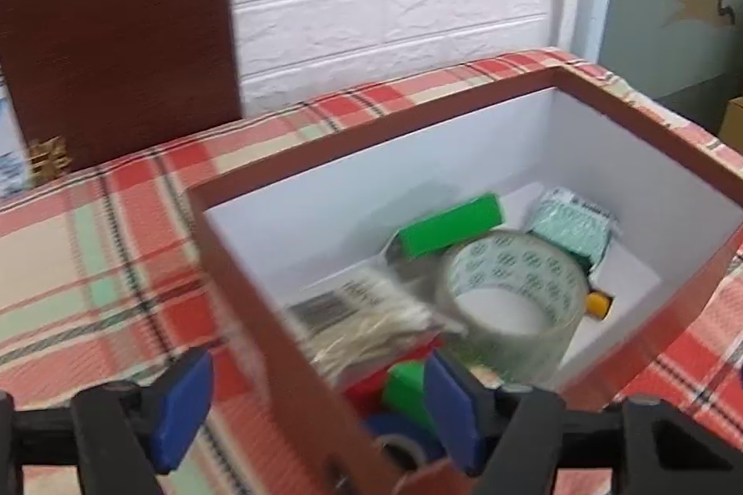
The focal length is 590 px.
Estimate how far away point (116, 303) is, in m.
0.351
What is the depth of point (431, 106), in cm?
33.2
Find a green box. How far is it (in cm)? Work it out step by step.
Location: (451, 228)
Edge pixels: (401, 246), (501, 207)
Apparent size = √((501 − 401)² + (246 − 207)²) = 107 px
Physical size ≈ 6.0 cm
Distance = focal length × physical size ÷ apparent size = 590 × 6.0 ÷ 107 = 33.1 cm
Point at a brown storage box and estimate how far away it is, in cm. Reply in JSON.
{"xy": [718, 183], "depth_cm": 28.6}
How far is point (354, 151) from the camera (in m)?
0.317
